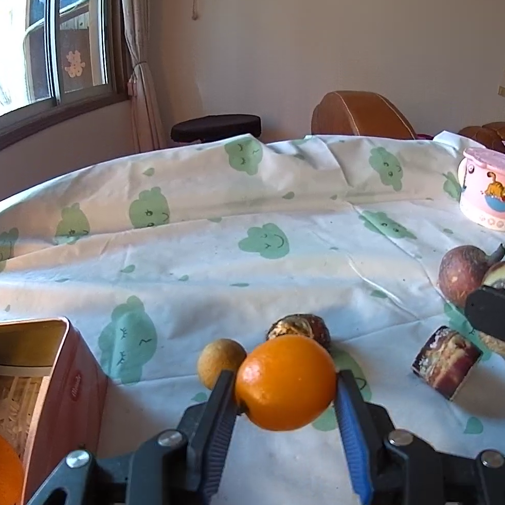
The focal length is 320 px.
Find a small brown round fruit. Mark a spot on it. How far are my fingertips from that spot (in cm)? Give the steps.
Where the fingertips would meet: at (284, 381), depth: about 13.1 cm
Small brown round fruit: at (221, 355), depth: about 15.4 cm
Ahead = object depth - fingertip depth = 15.4 - 13.1 = 2.3 cm
Right of the fingertips: about -3.2 cm
Down from the fingertips: about -0.7 cm
Total distance = sqrt(ahead^2 + right^2 + down^2) = sqrt(2.3^2 + (-3.2)^2 + (-0.7)^2) = 4.0 cm
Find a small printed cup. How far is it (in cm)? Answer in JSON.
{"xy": [495, 183], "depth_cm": 28.8}
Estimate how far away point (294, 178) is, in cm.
32.6
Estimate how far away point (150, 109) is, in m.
1.752
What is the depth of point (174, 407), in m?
0.152
